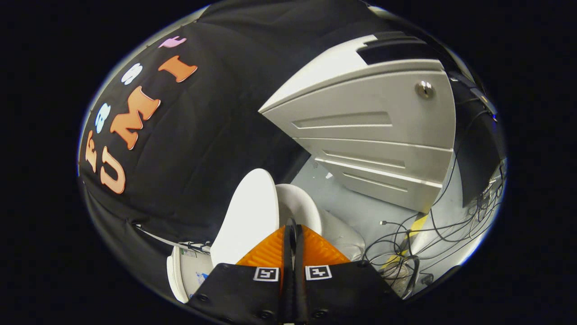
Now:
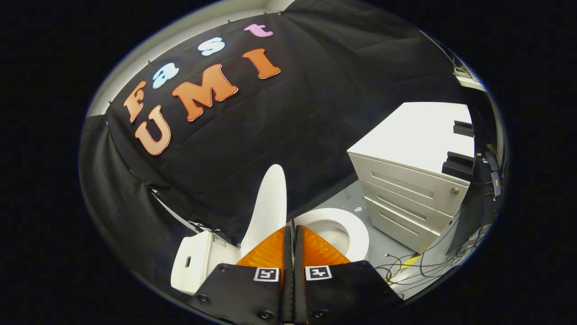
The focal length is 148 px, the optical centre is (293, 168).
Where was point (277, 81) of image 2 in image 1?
[196, 78]
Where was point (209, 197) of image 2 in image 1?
[182, 213]
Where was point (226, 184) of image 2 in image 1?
[190, 195]
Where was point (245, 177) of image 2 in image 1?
[202, 182]
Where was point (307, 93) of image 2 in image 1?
[227, 77]
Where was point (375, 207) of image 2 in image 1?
[334, 167]
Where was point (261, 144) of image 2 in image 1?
[200, 143]
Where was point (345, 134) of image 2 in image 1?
hidden
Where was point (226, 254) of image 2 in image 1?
[198, 266]
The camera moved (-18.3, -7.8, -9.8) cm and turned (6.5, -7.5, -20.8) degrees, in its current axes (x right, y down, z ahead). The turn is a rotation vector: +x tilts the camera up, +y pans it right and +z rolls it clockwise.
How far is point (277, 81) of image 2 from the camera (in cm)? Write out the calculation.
Same point in image 1: (196, 78)
Lens distortion: too large to triangulate
Estimated depth ≈ 87.8 cm
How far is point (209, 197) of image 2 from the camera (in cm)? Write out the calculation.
Same point in image 1: (182, 213)
Lens distortion: too large to triangulate
Estimated depth ≈ 108.0 cm
